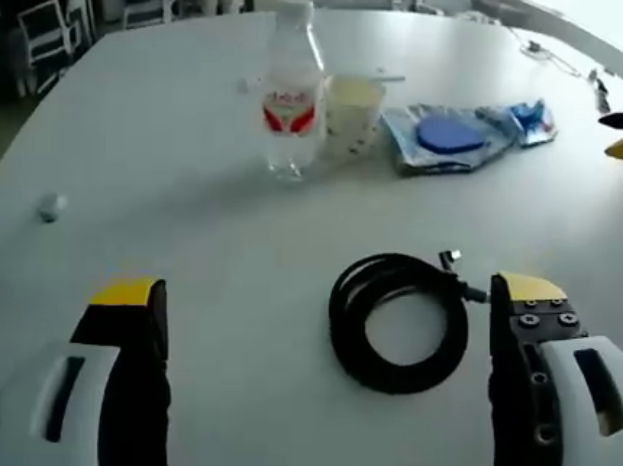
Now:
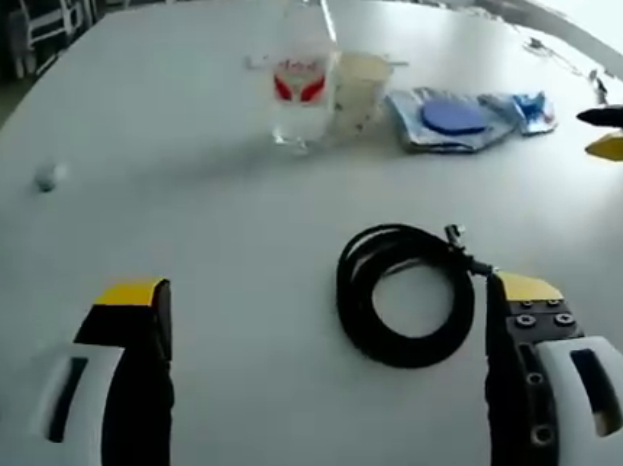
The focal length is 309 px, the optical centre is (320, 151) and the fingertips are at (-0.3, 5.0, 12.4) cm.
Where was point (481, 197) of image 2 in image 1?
[479, 215]
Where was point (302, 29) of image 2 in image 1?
[289, 60]
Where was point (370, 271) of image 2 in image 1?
[364, 300]
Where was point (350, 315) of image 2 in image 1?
[343, 343]
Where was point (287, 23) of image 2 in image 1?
[274, 55]
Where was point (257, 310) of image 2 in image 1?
[252, 341]
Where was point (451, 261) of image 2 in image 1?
[445, 288]
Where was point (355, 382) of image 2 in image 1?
[348, 409]
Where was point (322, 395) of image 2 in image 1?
[316, 421]
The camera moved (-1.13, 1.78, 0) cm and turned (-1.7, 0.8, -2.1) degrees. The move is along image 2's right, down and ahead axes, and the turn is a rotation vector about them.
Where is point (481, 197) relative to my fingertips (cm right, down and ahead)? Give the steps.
Match in image 1: (479, 215)
Lens distortion: too large to triangulate
Depth by eye ≈ 28.9 cm
Right of the camera ≈ 16.9 cm
Down from the camera ≈ 4.8 cm
From the fingertips = (right, down, depth) - fingertips = (16.9, 4.8, 28.9) - (-0.3, 5.0, 12.4) = (17.2, -0.2, 16.5) cm
Between the fingers? no
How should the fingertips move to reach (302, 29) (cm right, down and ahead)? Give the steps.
Match in image 1: (289, 60)
Lens distortion: too large to triangulate
Depth by eye ≈ 23.7 cm
Right of the camera ≈ -1.5 cm
Down from the camera ≈ -9.9 cm
From the fingertips = (right, down, depth) - fingertips = (-1.5, -9.9, 23.7) - (-0.3, 5.0, 12.4) = (-1.2, -14.9, 11.3) cm
Between the fingers? no
